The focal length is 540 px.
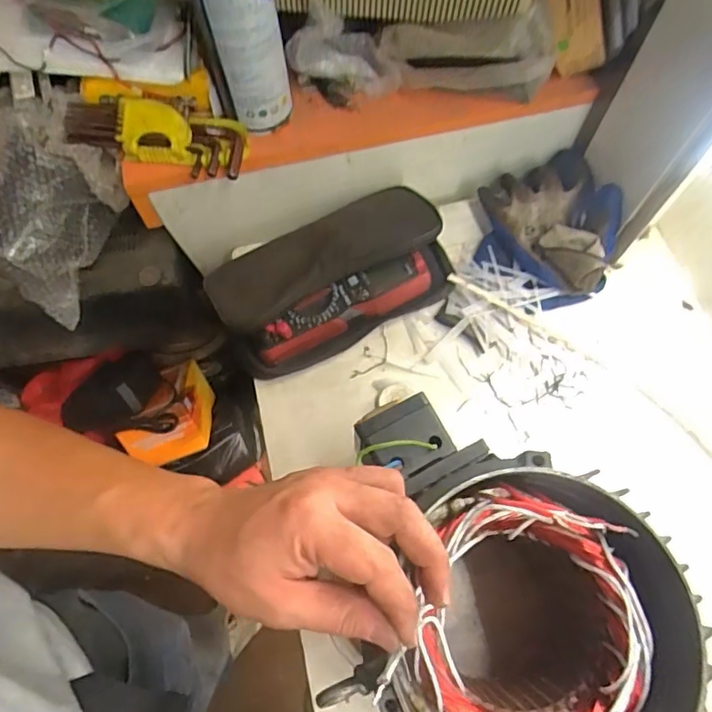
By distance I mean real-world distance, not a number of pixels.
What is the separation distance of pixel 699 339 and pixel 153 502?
539 millimetres

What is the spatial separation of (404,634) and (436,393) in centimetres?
30.4

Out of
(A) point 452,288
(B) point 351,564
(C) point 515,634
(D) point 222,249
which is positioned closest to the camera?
(B) point 351,564

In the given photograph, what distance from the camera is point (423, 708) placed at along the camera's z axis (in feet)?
1.031

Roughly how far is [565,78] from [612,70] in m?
0.043

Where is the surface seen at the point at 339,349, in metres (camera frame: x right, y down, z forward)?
(-0.016, -0.007, 0.542)

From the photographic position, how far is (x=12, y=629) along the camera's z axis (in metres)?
0.335

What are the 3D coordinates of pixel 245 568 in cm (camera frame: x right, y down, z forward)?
(-5.3, 10.2, 25.9)

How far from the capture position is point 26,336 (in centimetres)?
65.2

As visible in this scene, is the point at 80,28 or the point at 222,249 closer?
the point at 80,28

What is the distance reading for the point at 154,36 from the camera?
468 mm

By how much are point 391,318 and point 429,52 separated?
24.3cm

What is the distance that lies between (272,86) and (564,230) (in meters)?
0.316

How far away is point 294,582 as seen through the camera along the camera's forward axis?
0.264 metres

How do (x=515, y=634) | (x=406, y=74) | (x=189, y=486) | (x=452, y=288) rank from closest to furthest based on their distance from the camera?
(x=189, y=486)
(x=515, y=634)
(x=406, y=74)
(x=452, y=288)

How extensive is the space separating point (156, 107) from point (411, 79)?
236 millimetres

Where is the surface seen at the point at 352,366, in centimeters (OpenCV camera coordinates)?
(-0.3, 1.1, 54.4)

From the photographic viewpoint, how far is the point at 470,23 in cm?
45.6

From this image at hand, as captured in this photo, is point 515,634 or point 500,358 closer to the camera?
point 515,634

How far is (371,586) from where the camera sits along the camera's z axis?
0.827 feet

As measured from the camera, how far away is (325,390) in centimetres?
53.8

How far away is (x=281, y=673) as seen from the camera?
1.129 metres

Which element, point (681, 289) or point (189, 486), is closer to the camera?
point (189, 486)
